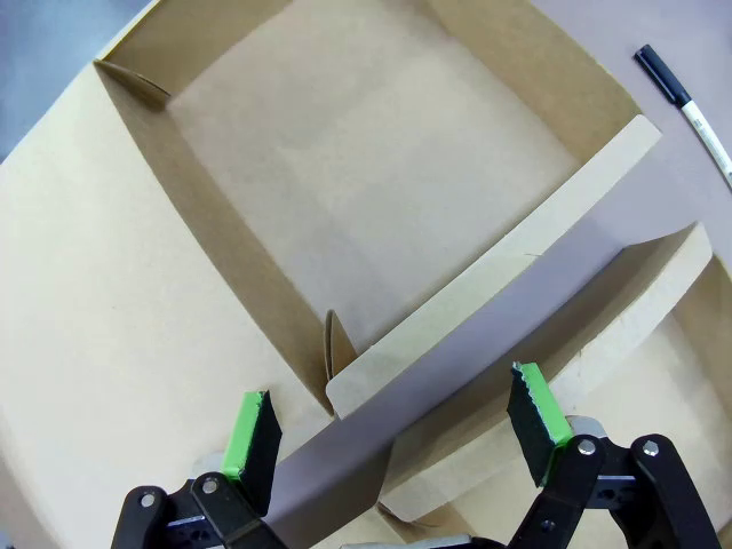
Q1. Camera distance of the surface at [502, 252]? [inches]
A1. about 5.9 in

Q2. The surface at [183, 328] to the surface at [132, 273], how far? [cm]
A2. about 3.8 cm

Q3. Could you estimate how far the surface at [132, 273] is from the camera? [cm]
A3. about 17.0 cm

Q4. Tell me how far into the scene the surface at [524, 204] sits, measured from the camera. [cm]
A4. about 23.7 cm

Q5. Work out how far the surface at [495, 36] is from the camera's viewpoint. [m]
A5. about 0.206 m

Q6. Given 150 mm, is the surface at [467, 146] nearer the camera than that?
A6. no

